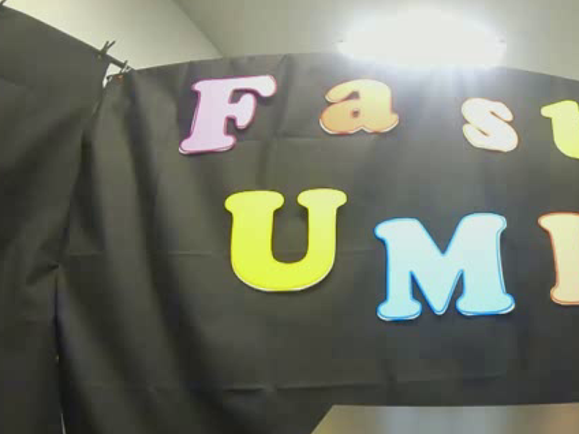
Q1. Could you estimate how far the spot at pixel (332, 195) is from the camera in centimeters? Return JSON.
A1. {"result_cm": 125}

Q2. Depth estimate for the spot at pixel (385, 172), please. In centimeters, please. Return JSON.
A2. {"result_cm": 125}

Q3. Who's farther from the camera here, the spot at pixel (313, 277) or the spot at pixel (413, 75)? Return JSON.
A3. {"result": "spot at pixel (413, 75)"}

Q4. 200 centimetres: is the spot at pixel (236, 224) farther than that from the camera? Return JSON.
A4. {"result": false}

